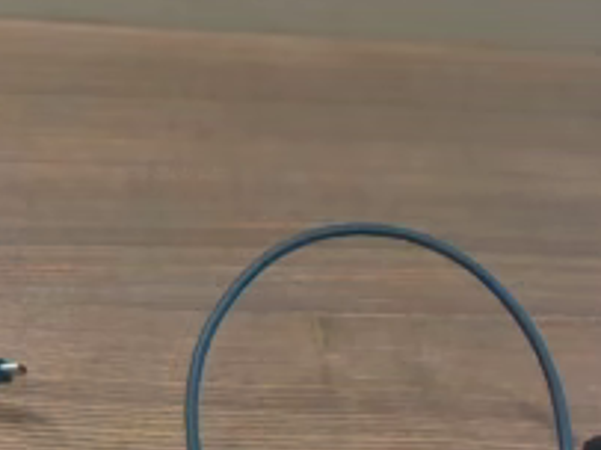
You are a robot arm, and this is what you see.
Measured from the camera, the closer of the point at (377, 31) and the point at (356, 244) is the point at (356, 244).
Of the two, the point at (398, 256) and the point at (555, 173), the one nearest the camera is the point at (398, 256).
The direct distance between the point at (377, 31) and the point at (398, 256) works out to 24.8 centimetres.
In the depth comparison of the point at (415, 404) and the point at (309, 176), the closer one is the point at (415, 404).
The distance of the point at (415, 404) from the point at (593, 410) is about 6.5 centimetres.
